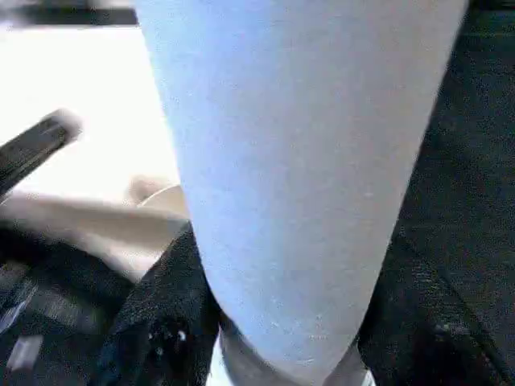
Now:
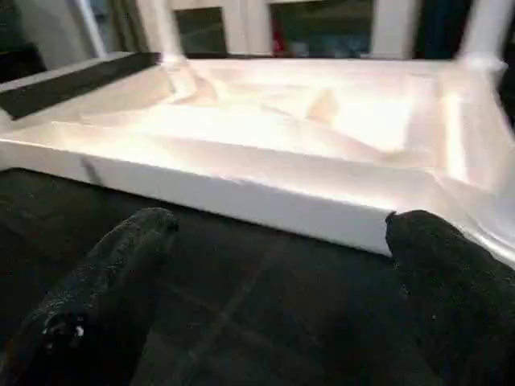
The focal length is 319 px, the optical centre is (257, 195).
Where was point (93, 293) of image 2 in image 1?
on the gripper
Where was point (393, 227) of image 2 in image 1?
on the gripper
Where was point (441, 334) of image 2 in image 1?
on the gripper
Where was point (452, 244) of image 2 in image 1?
on the gripper
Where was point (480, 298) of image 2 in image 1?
on the gripper
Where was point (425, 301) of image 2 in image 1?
on the gripper
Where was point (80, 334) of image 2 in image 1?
on the gripper
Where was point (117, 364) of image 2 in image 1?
on the gripper
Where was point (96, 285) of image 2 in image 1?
on the gripper
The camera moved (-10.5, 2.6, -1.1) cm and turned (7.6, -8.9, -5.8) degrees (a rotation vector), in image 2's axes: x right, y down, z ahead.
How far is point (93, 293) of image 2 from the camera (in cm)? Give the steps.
Match in image 1: it moves with the camera, so can't triangulate
Depth by eye ≈ 6.7 cm
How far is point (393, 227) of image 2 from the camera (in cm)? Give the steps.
Match in image 1: it moves with the camera, so can't triangulate
Depth by eye ≈ 10.1 cm
